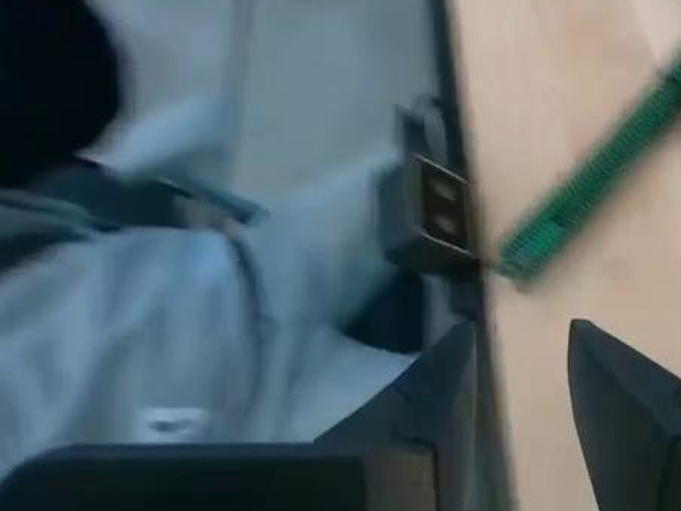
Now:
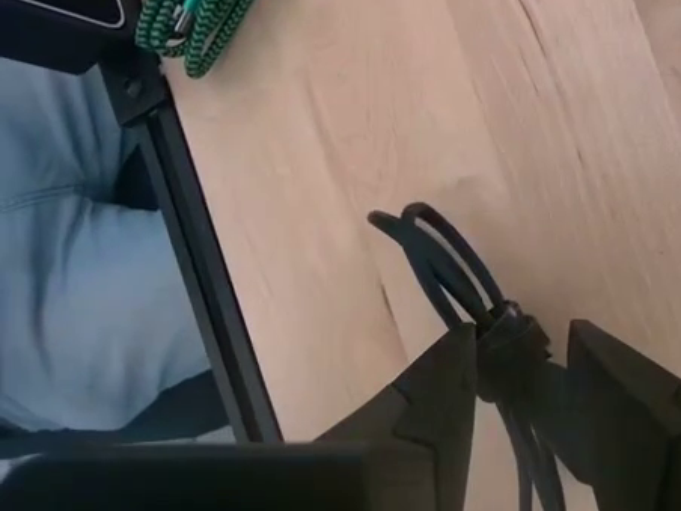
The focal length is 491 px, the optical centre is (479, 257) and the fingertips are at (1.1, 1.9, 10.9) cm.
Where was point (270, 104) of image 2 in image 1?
[565, 310]
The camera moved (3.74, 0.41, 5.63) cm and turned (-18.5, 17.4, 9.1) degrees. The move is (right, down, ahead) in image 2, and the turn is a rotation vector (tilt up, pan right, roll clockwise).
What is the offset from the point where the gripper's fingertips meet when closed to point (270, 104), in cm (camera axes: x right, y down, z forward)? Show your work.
Same point in image 1: (565, 310)
Lens distortion: small
Corrected for the turn = (565, 310) rotated by (18.5, -17.4, -9.1) degrees = (409, 147)
Parallax in x = 409 − 270 = 139 px
Pixels from centre = 409 − 479 = -70 px
Depth = (focal length × move right − pixels from centre × move ahead) ÷ parallax = (491 × 3.74 − (-70) × 5.63) ÷ 139 = (1836.34 − (-394.1)) ÷ 139 = 2230.44 ÷ 139 = 16.0 cm
Right of the camera = (x − centre x) × depth ÷ focal length = (270 − 479) × 16.0 ÷ 491 = -6.8 cm
Down from the camera = (y − centre y) × depth ÷ focal length = (104 − 257) × 16.0 ÷ 491 = -5.0 cm
Offset = (right, down, depth) − fingertips = (-6.8, -5.0, 16.0) − (1.1, 1.9, 10.9) = (-7.9, -6.9, 5.1) cm
Is that point where the fingertips would close? no
